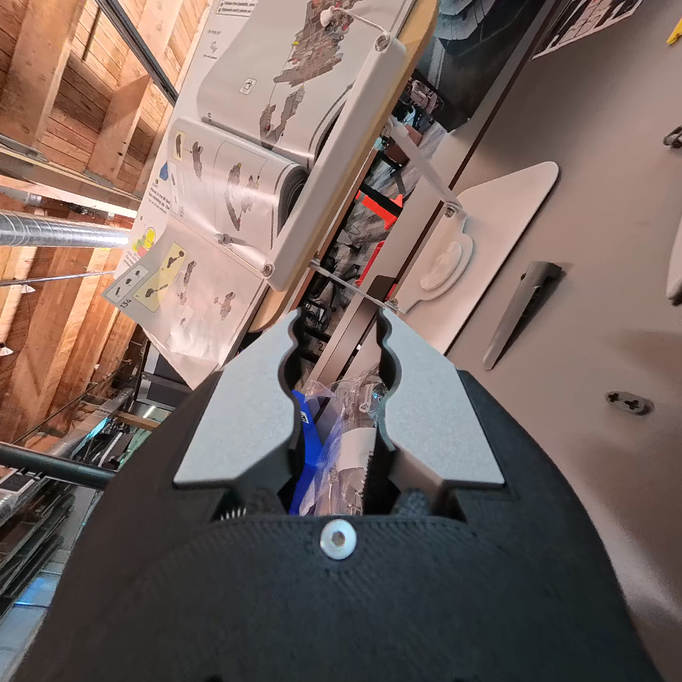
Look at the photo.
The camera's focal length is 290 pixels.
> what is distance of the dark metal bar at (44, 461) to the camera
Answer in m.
Looks like 0.697m.
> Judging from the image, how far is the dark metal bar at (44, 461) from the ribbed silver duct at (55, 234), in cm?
My estimate is 276.7cm.
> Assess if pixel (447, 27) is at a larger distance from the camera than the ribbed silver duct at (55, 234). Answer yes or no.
No.
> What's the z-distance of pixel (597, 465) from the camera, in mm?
Approximately 139mm.
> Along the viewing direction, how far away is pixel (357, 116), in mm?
Pixel (357, 116) sits about 223mm away.
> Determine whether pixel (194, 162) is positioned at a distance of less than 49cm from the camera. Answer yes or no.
Yes.
